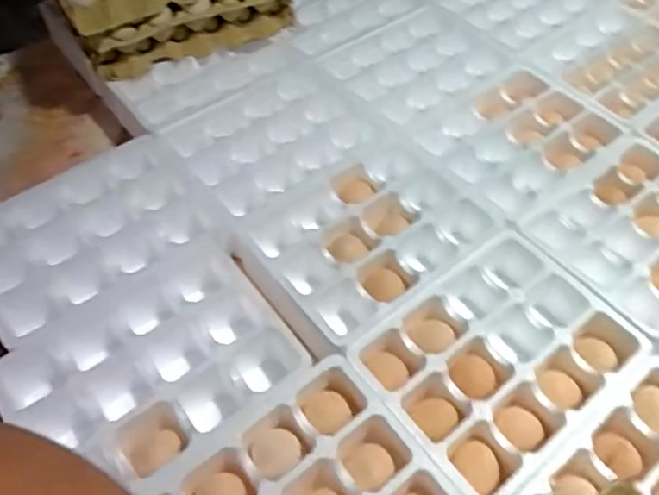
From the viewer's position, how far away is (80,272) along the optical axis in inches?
25.25

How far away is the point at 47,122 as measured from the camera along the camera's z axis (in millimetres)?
864

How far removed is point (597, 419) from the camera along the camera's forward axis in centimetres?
55.8

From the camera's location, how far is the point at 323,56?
857 mm

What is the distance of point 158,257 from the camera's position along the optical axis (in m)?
0.655

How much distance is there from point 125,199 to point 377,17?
1.574 feet

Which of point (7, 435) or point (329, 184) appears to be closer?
point (7, 435)

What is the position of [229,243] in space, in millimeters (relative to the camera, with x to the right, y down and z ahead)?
(-108, -5, 670)

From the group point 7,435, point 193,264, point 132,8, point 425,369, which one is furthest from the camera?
point 132,8

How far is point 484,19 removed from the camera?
92.3 centimetres

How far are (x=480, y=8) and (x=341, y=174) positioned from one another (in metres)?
0.437

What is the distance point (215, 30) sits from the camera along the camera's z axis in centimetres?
84.0

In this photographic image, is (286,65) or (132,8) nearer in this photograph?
(132,8)

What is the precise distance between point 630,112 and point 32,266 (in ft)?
2.483

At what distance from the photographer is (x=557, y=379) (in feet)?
1.987

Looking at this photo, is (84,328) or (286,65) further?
(286,65)

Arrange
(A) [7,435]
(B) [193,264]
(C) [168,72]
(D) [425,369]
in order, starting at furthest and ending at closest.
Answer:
(C) [168,72], (B) [193,264], (D) [425,369], (A) [7,435]

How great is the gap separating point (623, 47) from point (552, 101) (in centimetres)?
19.1

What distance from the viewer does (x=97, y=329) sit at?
0.614m

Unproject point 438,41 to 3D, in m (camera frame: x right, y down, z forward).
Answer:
(0.162, -0.306, 0.881)

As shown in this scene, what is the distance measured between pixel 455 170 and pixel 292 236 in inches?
8.62

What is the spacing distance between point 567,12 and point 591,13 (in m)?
0.038

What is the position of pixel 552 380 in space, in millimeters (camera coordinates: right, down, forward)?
(216, 128, 604)
